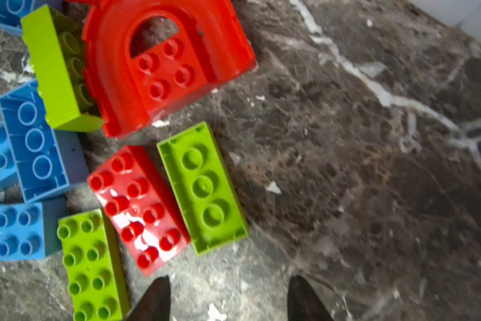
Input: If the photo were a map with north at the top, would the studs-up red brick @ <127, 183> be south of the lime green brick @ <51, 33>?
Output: yes
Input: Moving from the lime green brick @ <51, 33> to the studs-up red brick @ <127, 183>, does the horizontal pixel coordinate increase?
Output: yes
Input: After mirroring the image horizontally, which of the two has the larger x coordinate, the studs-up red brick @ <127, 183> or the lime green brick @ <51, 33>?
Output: the lime green brick
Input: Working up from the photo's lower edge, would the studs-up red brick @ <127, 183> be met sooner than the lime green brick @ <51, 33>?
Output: yes
